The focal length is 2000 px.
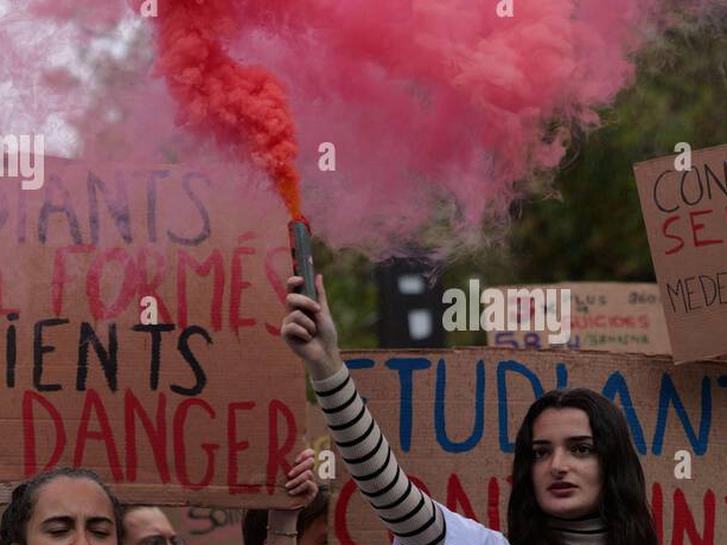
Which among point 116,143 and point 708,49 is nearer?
point 116,143

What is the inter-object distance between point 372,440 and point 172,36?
1140 mm

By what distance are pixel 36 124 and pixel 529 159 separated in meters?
1.32

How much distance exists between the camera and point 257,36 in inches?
201

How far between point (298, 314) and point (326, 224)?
869mm

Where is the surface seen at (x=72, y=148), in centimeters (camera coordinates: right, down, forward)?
(-77, -33, 543)

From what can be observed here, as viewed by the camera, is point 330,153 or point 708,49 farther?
point 708,49

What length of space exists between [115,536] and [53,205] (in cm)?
107

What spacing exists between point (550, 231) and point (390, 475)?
10.9 metres

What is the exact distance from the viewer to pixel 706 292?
5598 mm

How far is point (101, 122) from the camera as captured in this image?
5.38 meters

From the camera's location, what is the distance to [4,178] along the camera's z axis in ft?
17.4

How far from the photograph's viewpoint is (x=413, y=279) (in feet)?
35.5

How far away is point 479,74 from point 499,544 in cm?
124

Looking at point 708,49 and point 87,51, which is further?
point 708,49

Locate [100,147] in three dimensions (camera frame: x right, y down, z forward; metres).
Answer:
(-0.70, -0.33, 5.39)

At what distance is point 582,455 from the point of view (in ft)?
14.8

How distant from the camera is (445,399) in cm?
560

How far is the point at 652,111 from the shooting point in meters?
13.6

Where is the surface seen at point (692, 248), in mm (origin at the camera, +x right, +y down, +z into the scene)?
(935, -71, 5661)

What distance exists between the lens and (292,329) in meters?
4.51
